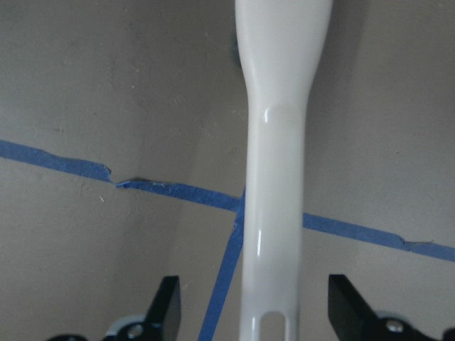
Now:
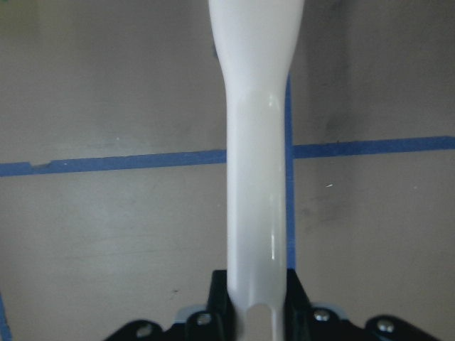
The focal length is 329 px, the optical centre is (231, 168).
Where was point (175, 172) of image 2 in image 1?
out of view
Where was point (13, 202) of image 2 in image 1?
out of view
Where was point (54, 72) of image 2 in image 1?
out of view
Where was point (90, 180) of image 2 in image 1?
out of view
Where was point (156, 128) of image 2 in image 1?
out of view
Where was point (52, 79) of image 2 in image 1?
out of view
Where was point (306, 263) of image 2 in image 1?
out of view
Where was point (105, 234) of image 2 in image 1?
out of view
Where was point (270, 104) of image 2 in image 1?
moved
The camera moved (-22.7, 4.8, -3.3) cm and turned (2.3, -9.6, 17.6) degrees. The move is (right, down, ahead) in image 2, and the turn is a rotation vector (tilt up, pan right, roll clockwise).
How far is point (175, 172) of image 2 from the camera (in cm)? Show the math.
Match in image 1: out of view, so can't triangulate
Depth by eye ≈ 24.4 cm
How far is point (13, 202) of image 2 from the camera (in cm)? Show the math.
Match in image 1: out of view, so can't triangulate
Depth by eye ≈ 25.3 cm
